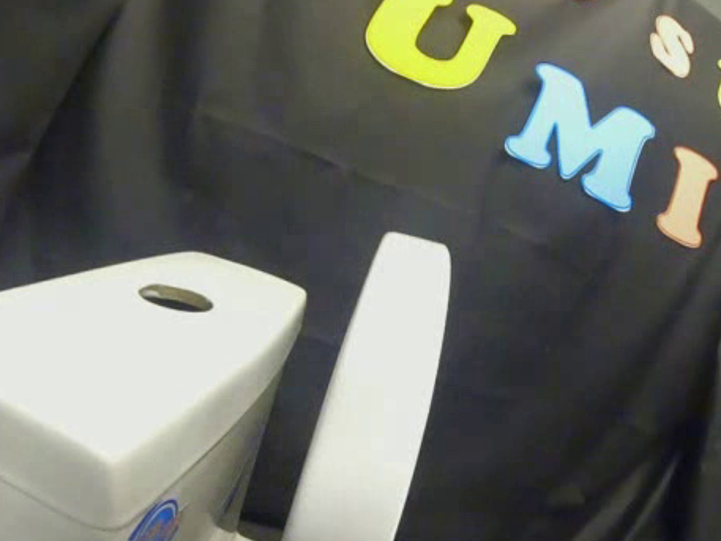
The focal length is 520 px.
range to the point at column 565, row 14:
44.8 inches
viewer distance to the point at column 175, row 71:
35.4 inches
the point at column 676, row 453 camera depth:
43.3 inches
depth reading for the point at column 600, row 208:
45.5 inches
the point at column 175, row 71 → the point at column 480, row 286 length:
31.6 inches
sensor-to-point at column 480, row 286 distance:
42.3 inches
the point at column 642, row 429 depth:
46.1 inches
